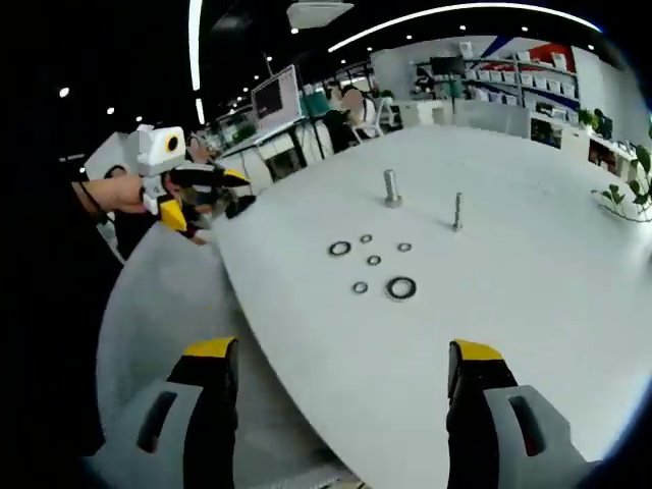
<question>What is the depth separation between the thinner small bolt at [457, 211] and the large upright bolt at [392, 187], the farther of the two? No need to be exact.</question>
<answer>14 cm</answer>
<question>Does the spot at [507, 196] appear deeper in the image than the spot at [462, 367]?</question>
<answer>yes</answer>
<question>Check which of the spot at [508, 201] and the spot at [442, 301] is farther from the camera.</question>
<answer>the spot at [508, 201]</answer>
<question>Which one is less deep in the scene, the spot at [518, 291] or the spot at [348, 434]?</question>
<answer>the spot at [348, 434]</answer>
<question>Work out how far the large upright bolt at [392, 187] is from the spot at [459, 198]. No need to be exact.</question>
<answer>17 cm</answer>
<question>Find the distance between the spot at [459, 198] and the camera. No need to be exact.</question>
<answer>30 cm</answer>
